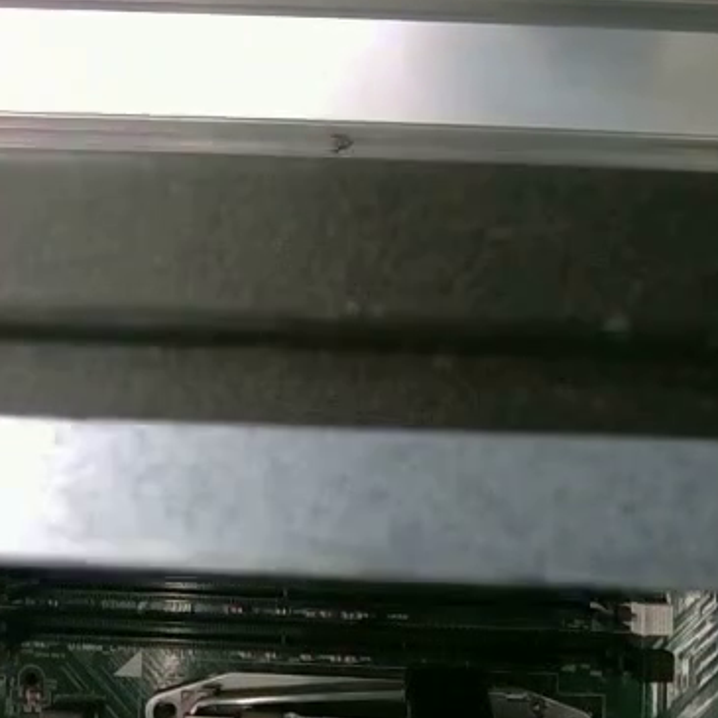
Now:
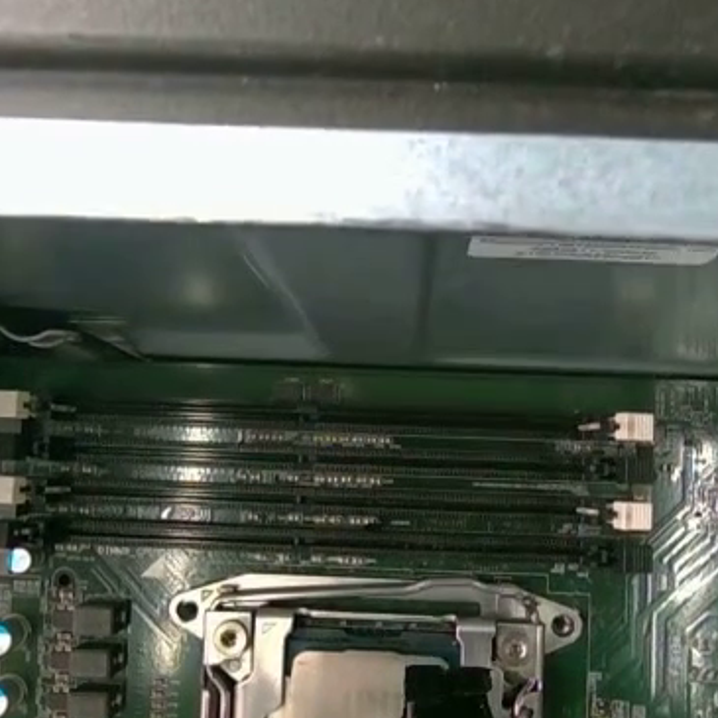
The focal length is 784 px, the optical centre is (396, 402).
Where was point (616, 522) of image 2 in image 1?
[634, 625]
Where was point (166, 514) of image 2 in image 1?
[142, 608]
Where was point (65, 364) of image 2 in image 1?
hidden
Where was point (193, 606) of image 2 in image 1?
[171, 708]
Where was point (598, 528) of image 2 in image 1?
[614, 626]
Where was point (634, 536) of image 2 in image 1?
[653, 640]
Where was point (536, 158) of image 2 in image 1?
[586, 470]
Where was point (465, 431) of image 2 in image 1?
hidden
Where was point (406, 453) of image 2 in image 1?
hidden
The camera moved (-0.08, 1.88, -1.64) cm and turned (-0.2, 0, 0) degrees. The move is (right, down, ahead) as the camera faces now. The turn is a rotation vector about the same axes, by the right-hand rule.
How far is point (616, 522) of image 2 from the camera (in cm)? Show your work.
Match in image 1: (634, 625)
Lens distortion: small
With the camera's turn undone = (634, 625) rotated by (0.2, 0, 0) degrees = (634, 622)
Disparity in y = 622 - 522 = 100 px
Pixels from centre = 622 - 402 = 220 px
Depth = (focal length × move down - pixels from centre × move ahead) / disparity = (784 × 1.88 - 220 × (-1.64)) / 100 = (1473.92 - (-360.8)) / 100 = 1834.72 / 100 = 18.3 cm
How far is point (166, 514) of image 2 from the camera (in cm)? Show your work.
Match in image 1: (142, 608)
Lens distortion: small
With the camera's turn undone = (142, 608) rotated by (0.2, 0, 0) degrees = (142, 605)
Disparity in y = 605 - 514 = 91 px
Pixels from centre = 605 - 402 = 203 px
Depth = (focal length × move down - pixels from centre × move ahead) / disparity = (784 × 1.88 - 203 × (-1.64)) / 91 = (1473.92 - (-332.92)) / 91 = 1806.84 / 91 = 19.9 cm
